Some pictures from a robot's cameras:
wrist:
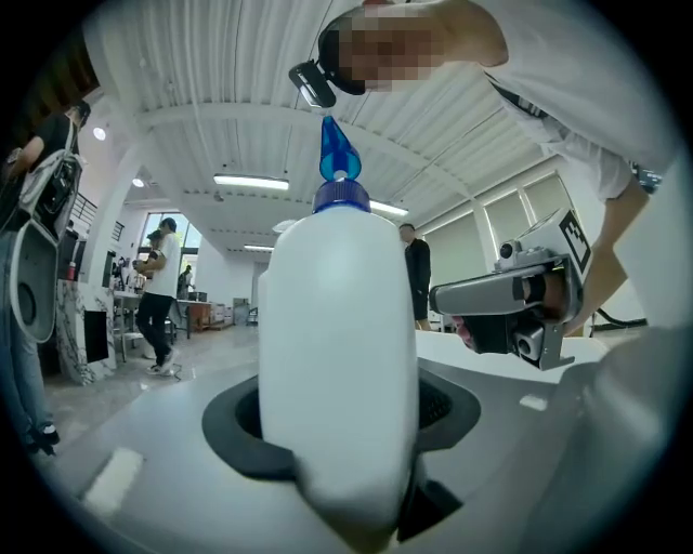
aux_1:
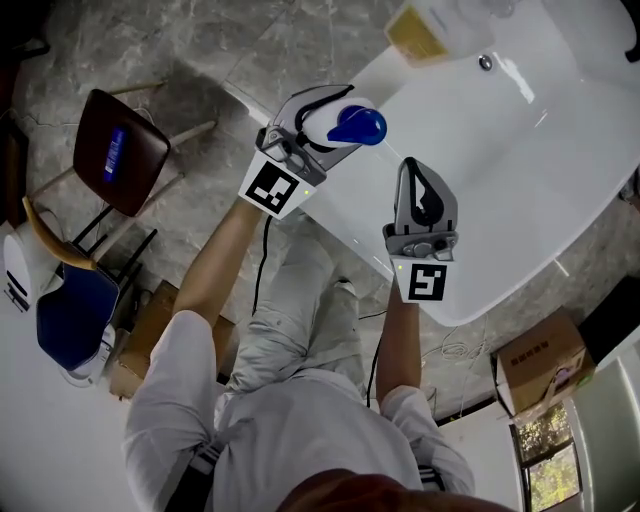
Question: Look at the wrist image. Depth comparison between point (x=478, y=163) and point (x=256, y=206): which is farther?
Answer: point (x=256, y=206)

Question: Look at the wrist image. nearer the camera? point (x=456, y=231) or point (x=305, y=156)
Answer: point (x=305, y=156)

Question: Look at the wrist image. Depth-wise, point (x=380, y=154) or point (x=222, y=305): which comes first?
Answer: point (x=380, y=154)

